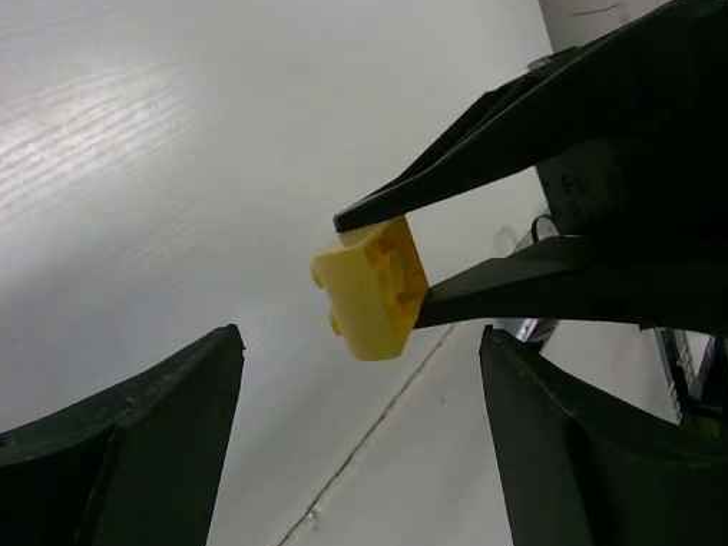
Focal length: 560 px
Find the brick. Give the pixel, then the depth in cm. (371, 288), 14.7 cm
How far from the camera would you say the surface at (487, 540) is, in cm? 56.6 cm.
